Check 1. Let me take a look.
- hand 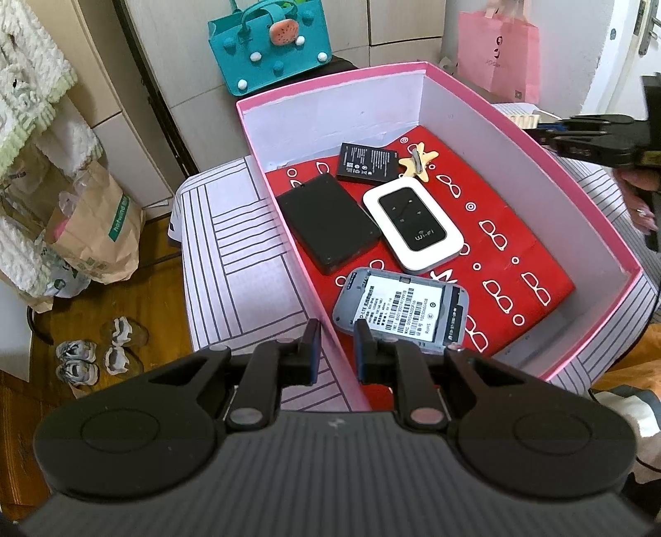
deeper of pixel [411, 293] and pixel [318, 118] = pixel [318, 118]
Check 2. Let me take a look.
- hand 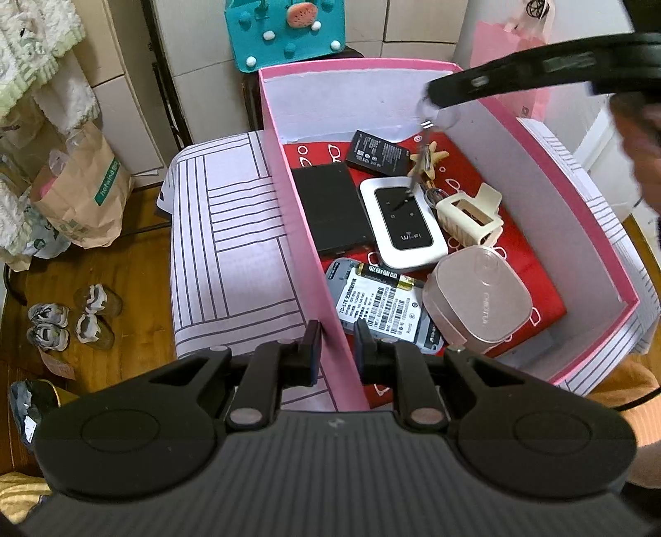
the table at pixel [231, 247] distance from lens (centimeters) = 26.5
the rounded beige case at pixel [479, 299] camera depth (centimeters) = 19.2
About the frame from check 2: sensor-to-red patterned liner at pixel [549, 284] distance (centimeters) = 22.0
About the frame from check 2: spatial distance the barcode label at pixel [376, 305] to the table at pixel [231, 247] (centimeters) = 13.4
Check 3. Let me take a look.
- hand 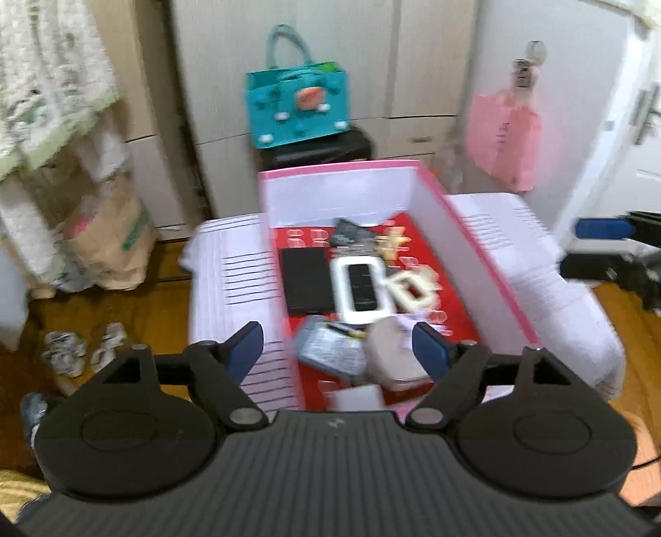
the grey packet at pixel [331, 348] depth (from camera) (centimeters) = 31.5
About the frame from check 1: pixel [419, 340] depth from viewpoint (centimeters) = 21.2
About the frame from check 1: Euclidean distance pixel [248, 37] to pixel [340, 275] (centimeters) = 66.9
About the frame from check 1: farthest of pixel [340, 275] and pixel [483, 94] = pixel [483, 94]
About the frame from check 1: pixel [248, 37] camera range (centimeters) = 59.2
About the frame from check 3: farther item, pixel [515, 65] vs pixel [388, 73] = pixel [388, 73]
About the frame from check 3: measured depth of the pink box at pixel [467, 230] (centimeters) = 31.5
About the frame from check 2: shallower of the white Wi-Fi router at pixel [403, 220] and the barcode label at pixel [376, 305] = barcode label
